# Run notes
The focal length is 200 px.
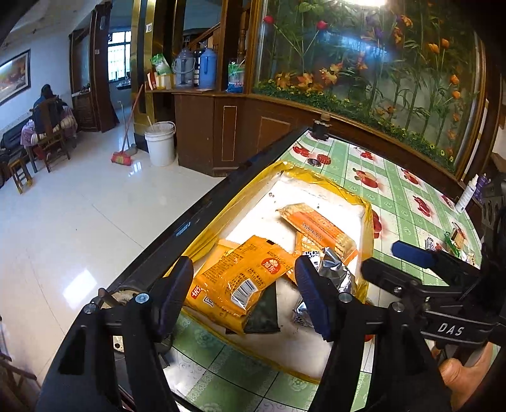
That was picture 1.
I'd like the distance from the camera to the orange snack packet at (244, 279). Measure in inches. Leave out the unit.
6.5
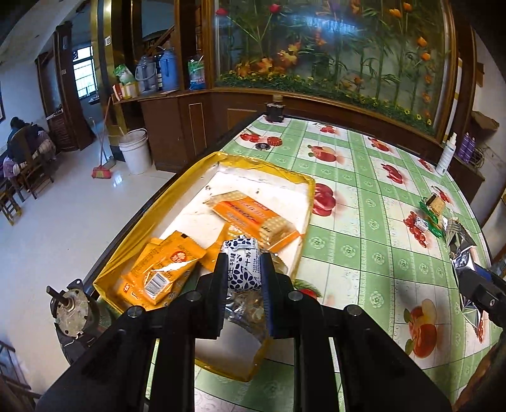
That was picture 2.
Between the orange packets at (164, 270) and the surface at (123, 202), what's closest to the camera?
orange packets at (164, 270)
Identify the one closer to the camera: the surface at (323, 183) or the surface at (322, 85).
surface at (323, 183)
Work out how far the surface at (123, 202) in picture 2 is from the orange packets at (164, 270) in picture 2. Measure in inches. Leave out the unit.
63.5
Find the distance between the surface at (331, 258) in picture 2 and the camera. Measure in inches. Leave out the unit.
9.2
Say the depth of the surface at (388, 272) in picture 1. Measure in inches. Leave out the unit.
4.1
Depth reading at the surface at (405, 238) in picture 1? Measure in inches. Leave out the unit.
11.1
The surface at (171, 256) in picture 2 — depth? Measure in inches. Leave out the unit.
7.2
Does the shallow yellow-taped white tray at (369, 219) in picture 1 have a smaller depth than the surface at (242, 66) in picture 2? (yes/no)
yes
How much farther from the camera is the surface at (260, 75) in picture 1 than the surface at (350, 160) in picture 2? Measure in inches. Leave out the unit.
31.7
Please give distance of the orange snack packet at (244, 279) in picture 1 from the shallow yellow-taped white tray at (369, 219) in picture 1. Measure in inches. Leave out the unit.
9.0
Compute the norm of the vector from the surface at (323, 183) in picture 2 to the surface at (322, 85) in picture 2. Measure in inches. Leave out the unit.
44.0
